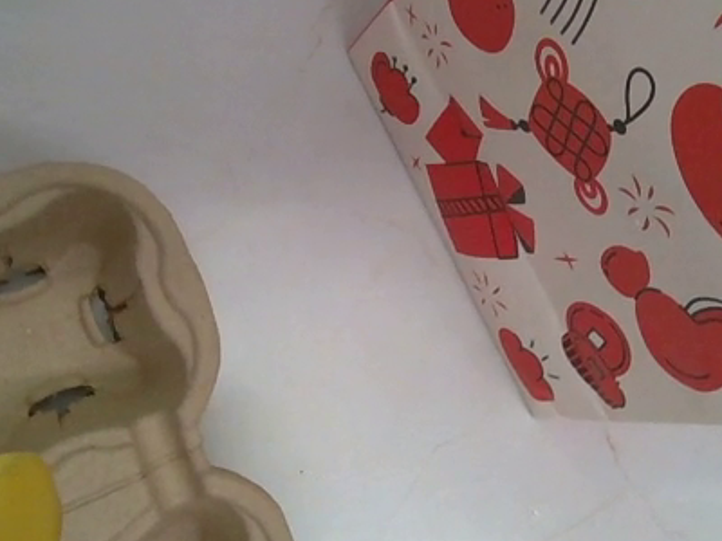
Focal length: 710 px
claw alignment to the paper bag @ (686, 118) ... right by 3.2 inches, then up by 0.4 inches
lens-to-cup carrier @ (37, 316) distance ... 10.1 inches
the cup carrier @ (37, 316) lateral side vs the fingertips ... left
